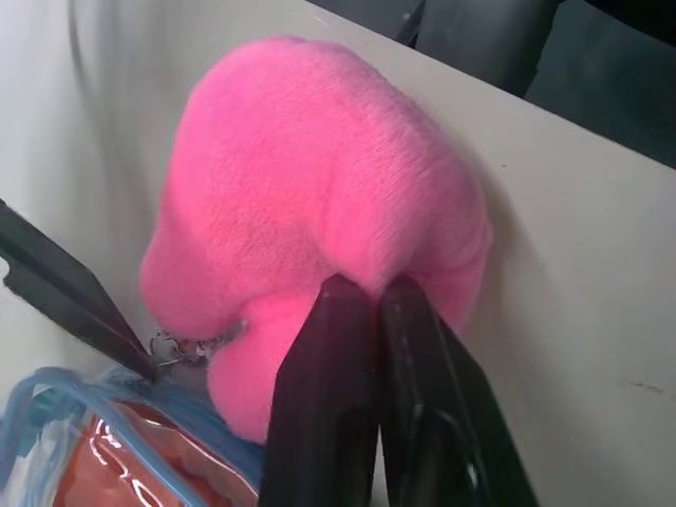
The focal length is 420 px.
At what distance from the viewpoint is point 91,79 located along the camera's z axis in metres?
0.26

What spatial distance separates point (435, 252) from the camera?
83 mm

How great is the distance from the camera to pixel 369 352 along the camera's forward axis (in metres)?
0.07

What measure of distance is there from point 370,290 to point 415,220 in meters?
0.02

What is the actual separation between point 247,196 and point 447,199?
4.6 cm

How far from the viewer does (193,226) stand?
10.4 centimetres

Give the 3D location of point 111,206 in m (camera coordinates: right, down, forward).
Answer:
(-0.122, -0.026, 0.223)

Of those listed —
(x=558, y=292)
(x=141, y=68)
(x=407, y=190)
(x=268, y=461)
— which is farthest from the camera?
(x=141, y=68)

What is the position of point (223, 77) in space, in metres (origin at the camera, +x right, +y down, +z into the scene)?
(-0.029, -0.045, 0.105)

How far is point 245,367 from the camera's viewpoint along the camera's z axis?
4.14 inches

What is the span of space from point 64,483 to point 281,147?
5.75 inches

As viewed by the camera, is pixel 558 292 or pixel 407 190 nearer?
pixel 407 190

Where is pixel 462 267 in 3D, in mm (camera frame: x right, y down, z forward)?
(27, 3, 90)

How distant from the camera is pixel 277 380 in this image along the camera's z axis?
0.06 m

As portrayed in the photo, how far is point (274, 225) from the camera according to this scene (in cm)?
9.9

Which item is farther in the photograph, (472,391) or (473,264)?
(473,264)

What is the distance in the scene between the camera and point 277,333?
0.318ft

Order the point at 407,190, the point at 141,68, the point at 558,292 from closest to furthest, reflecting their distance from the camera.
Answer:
1. the point at 407,190
2. the point at 558,292
3. the point at 141,68

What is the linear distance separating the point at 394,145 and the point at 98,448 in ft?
0.46

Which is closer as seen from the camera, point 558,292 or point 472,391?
point 472,391

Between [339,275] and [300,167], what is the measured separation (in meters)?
0.03

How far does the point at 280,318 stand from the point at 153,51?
8.33 inches

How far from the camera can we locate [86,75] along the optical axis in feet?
0.88
